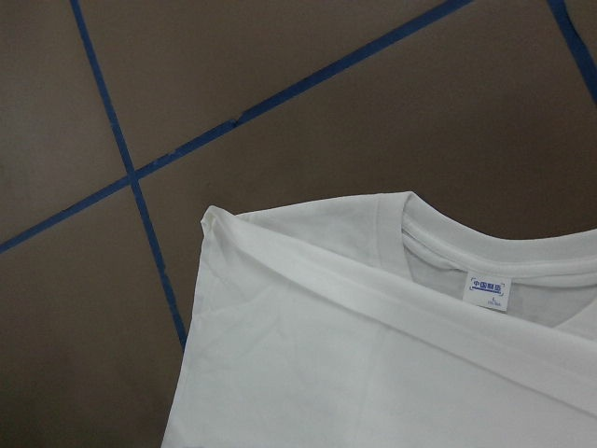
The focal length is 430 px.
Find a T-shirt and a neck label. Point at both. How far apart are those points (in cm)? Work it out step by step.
T-shirt: at (361, 321), depth ≈ 35.4 cm
Neck label: at (488, 291), depth ≈ 32.1 cm
Difference in the image plane ≈ 9.5 cm
Depth difference = 35.4 − 32.1 = 3.3 cm
Total distance = √(difference in the image plane² + depth difference²) = √(9.5² + 3.3²) = 10.1 cm
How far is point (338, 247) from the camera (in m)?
0.36
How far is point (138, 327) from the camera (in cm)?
43.3
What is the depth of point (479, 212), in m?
0.32
